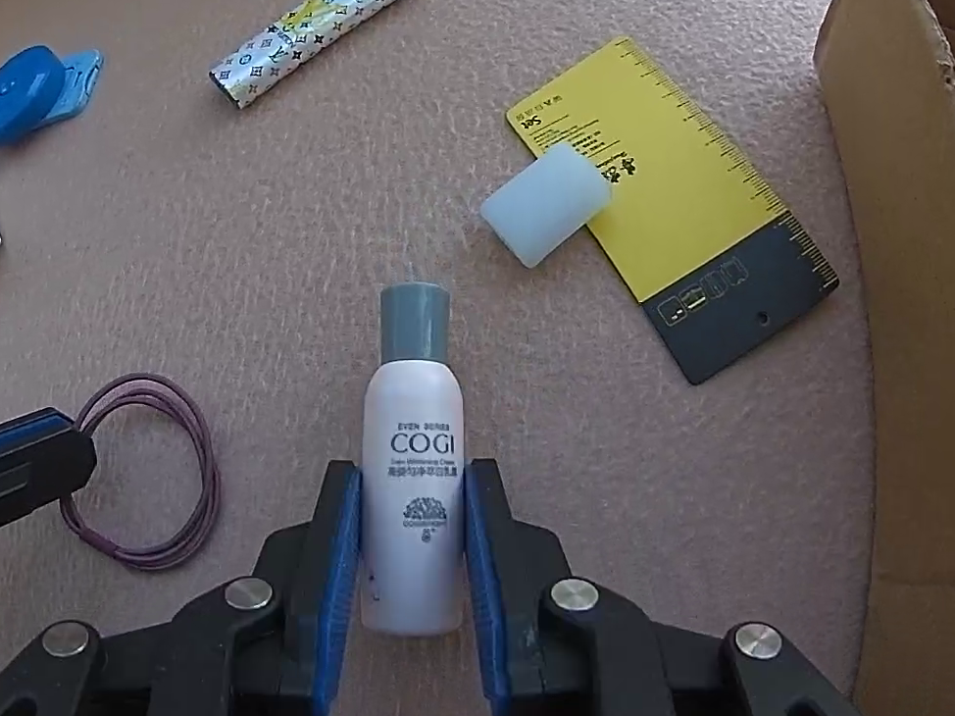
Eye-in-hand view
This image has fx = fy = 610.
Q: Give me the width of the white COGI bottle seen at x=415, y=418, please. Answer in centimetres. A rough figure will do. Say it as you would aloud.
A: two centimetres
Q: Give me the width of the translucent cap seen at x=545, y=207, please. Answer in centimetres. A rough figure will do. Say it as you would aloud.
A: two centimetres
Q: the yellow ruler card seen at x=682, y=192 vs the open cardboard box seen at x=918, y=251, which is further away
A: the yellow ruler card
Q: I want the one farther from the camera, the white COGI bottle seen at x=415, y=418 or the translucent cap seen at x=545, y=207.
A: the translucent cap
